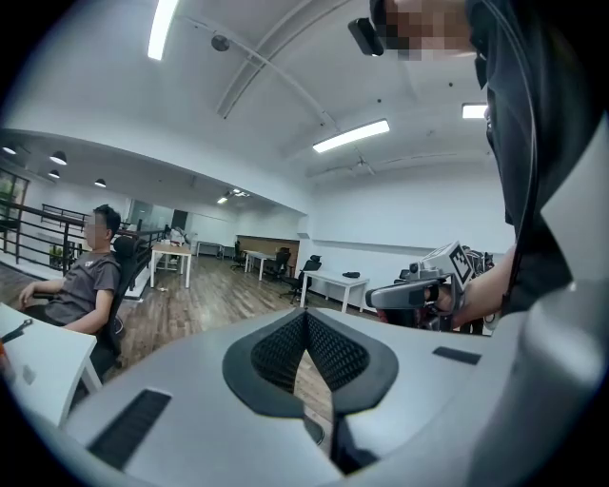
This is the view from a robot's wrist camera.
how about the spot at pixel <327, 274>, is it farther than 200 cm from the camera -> Yes.
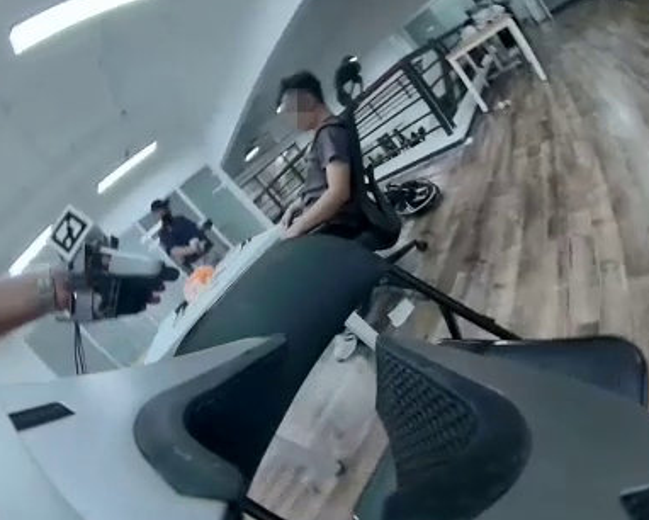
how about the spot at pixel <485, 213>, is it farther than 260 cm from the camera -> No.
